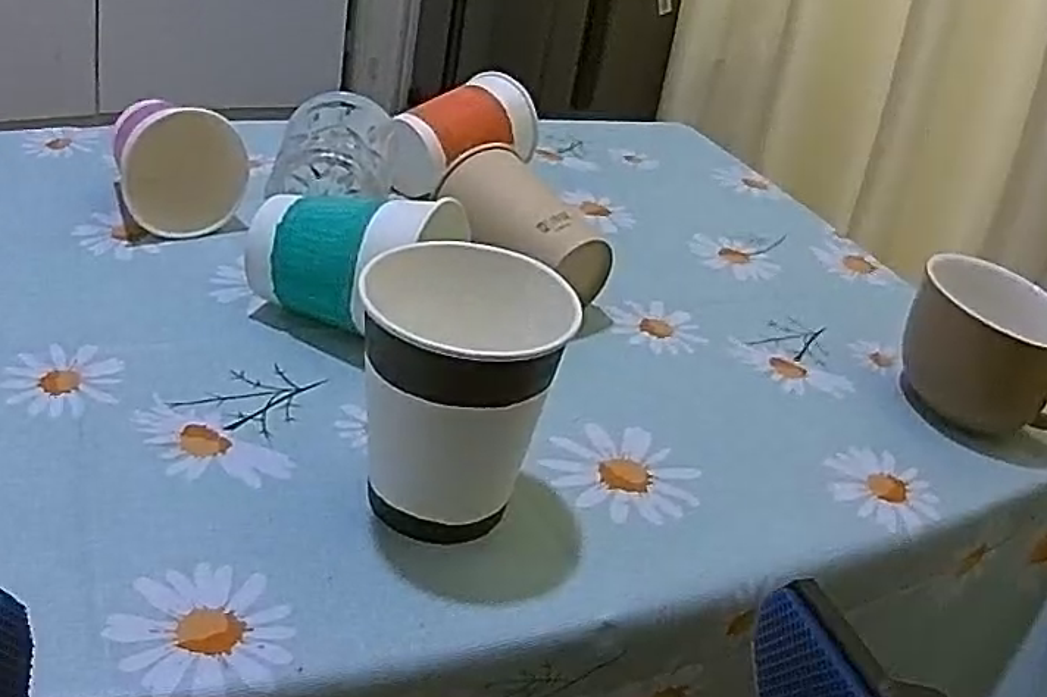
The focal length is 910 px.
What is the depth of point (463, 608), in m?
0.30
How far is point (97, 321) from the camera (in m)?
0.42
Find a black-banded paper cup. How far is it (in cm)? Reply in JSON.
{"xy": [465, 388], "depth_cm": 28.2}
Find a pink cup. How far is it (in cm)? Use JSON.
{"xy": [178, 163], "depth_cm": 48.8}
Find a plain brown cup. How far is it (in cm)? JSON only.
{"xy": [531, 219], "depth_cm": 45.3}
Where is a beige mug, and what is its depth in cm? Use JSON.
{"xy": [991, 344], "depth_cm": 38.5}
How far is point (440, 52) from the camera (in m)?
1.50
